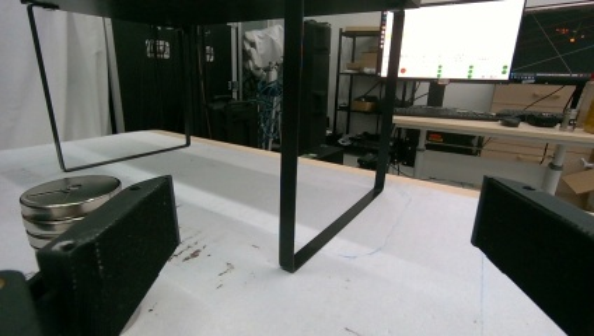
Do you have the looped table leg in sight? (yes/no)
Answer: Yes
what depth is the surface at (83,93) at
(in m)
Answer: 1.637 meters
depth from camera for the surface at (474,67)
(in m)
Answer: 1.393 meters
